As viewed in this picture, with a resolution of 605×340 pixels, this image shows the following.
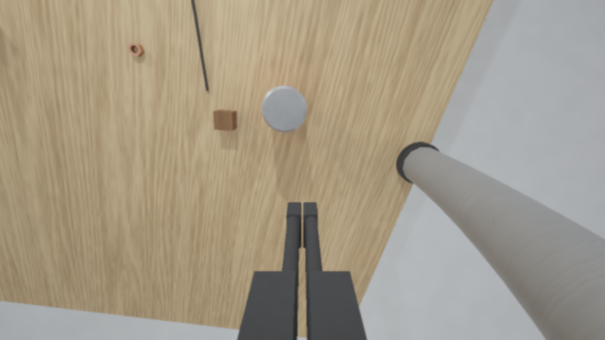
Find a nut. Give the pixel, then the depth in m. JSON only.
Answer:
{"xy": [132, 50], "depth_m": 0.386}

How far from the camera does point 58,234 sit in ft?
1.68

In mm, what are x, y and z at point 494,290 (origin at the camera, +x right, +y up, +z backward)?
(1676, -1050, -1936)

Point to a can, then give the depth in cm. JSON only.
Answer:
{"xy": [284, 109], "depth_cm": 31.7}

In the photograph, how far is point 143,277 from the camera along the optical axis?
56.4 cm

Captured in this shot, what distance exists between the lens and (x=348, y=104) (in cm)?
43.6

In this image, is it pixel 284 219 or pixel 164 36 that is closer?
pixel 164 36

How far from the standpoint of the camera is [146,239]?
0.53 m

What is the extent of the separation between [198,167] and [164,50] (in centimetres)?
22.2

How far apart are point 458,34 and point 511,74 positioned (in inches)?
54.11

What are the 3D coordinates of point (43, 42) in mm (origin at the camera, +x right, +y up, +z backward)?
(-446, 219, -382)

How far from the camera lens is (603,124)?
1.45 m

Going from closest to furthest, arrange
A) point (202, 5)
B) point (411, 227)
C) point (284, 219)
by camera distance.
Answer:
1. point (202, 5)
2. point (284, 219)
3. point (411, 227)

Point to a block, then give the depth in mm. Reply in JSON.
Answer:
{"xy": [225, 120], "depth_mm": 405}

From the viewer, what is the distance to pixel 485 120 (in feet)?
4.64

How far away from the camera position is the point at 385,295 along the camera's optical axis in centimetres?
190.6

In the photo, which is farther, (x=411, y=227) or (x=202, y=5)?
(x=411, y=227)

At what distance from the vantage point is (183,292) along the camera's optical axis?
58.6 centimetres

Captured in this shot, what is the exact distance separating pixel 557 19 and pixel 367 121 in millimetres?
1674

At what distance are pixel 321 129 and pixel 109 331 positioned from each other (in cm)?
270.9
